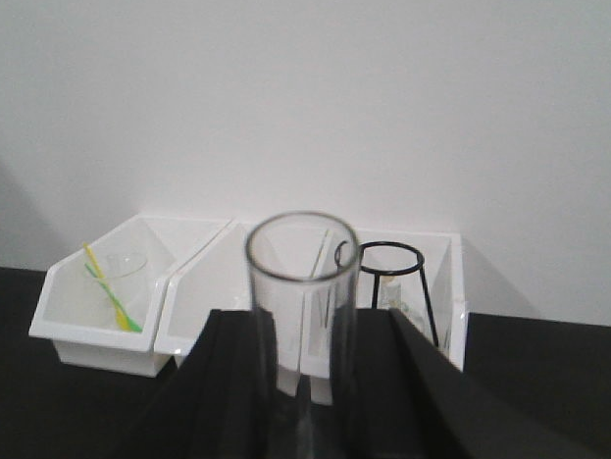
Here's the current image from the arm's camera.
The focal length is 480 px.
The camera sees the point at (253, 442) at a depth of 3.0 inches.
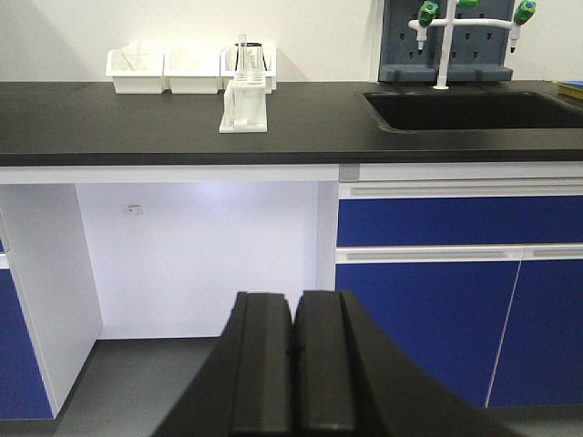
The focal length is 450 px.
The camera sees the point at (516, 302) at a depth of 38.9 inches.
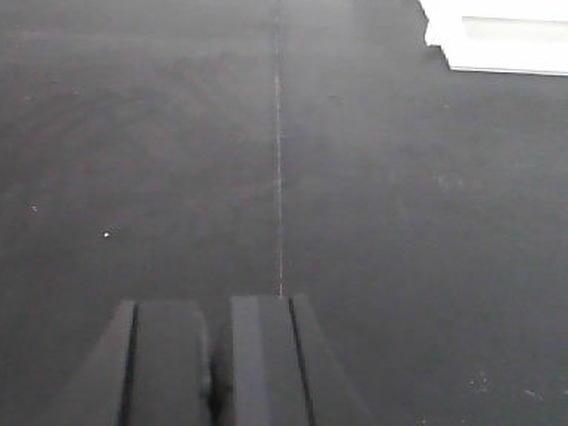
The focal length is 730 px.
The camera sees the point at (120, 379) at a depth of 3.6 inches.
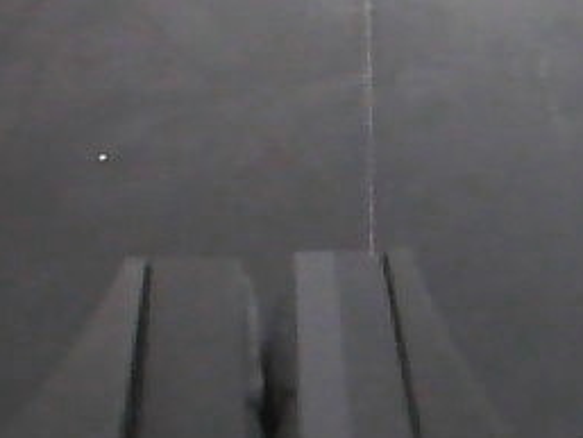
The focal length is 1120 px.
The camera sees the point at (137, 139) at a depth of 15.6 inches.
